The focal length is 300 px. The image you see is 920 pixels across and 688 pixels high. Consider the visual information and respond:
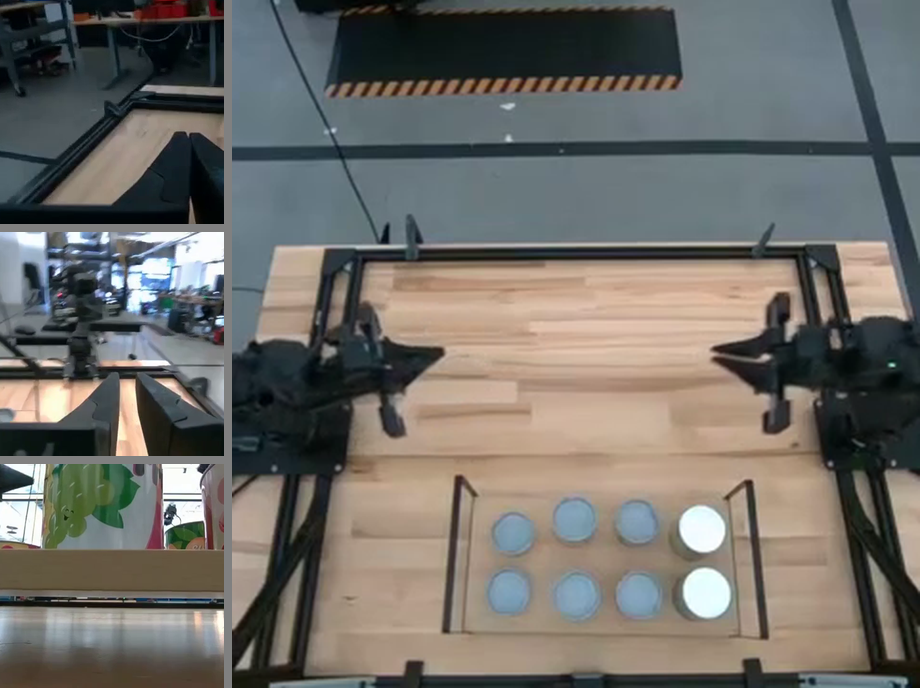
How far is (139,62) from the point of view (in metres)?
4.130

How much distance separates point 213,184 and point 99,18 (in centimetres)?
332.5

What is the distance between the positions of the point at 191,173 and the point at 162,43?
3.194 meters

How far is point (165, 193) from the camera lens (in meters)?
0.063

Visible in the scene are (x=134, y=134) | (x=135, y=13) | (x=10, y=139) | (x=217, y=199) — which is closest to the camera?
(x=217, y=199)

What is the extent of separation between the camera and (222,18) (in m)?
2.462

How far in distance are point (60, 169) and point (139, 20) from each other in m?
2.547

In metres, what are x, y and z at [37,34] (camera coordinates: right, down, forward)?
(-0.851, -0.909, 3.692)

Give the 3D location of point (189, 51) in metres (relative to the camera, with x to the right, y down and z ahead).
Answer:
(0.900, -0.694, 3.396)

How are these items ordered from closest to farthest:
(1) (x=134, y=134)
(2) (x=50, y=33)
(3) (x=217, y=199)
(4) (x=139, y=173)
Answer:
1. (3) (x=217, y=199)
2. (4) (x=139, y=173)
3. (1) (x=134, y=134)
4. (2) (x=50, y=33)

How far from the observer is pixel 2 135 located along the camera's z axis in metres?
2.692

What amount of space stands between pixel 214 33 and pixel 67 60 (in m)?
2.182

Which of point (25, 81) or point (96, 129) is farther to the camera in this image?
point (25, 81)

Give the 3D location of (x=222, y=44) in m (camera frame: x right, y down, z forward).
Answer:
(1.240, -0.759, 3.232)

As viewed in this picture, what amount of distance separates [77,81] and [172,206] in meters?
3.710

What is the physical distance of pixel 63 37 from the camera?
414.1cm

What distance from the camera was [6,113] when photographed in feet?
10.245

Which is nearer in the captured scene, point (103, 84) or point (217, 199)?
point (217, 199)

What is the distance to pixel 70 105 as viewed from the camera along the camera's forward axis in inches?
121.58

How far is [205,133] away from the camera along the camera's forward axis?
2.140ft

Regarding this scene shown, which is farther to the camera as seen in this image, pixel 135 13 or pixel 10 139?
pixel 135 13

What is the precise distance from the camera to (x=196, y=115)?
2.418 feet

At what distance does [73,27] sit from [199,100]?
356.6 centimetres
